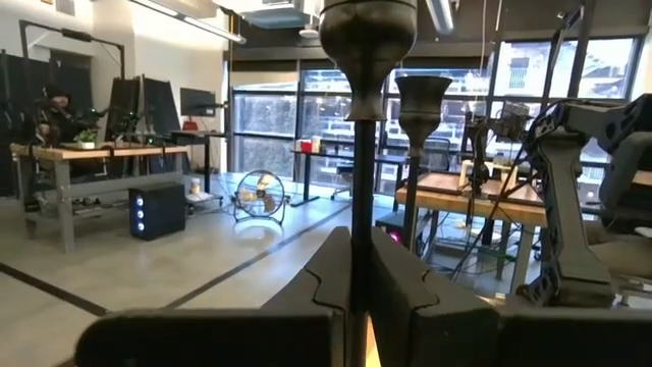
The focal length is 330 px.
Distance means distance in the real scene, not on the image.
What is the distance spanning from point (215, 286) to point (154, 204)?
1531mm

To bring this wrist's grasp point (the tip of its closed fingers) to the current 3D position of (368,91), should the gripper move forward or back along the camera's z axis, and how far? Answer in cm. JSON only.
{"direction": "back", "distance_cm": 2.2}

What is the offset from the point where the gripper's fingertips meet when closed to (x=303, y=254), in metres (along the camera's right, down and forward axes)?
(-0.278, 0.692, 3.388)

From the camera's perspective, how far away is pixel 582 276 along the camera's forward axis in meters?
0.47

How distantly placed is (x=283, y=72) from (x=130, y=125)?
2.73 metres

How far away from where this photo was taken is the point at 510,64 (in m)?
4.04

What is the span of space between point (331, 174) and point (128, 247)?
3032mm

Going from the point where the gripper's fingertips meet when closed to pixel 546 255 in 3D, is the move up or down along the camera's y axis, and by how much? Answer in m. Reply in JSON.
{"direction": "down", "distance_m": 0.092}

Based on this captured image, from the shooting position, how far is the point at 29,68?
360.5 centimetres

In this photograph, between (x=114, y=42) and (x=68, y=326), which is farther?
(x=114, y=42)

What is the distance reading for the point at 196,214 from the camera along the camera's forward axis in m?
4.62

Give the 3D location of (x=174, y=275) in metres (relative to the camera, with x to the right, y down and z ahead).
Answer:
(-1.338, 0.771, 2.857)

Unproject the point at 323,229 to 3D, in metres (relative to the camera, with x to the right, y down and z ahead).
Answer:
(-0.064, 0.558, 4.327)

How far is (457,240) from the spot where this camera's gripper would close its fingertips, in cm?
323.1

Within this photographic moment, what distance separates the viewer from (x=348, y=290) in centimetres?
6.7

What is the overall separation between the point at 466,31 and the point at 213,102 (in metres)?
3.80

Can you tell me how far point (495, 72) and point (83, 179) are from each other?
4.89 meters

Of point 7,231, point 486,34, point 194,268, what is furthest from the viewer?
point 486,34

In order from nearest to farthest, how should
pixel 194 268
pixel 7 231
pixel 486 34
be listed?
1. pixel 194 268
2. pixel 7 231
3. pixel 486 34

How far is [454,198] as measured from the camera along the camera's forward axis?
193.0 centimetres

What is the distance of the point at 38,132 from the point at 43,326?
7.081ft

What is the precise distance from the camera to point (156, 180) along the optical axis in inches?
155.14

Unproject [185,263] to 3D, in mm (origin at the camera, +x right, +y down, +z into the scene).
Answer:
(-1352, 724, 3117)

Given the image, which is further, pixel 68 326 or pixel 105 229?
pixel 105 229

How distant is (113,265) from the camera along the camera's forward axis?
2.97 metres

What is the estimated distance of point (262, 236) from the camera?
3.94m
